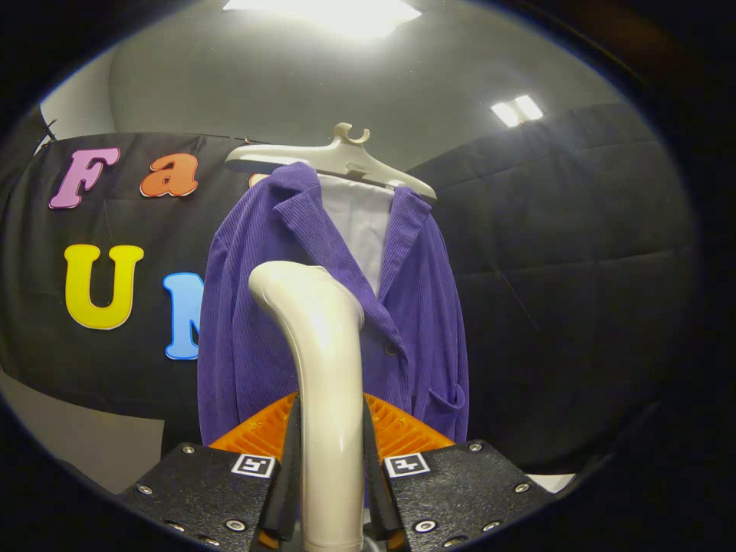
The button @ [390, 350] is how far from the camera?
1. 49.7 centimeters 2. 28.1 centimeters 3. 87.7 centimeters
2
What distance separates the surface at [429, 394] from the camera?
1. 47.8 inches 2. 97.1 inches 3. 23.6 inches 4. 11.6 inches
4
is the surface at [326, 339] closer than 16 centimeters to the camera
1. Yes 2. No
1
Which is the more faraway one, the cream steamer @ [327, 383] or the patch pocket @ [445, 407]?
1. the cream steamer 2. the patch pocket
2
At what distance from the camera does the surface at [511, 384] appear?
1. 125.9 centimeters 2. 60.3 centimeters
2
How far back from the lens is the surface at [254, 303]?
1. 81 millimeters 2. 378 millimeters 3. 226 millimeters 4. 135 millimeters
3
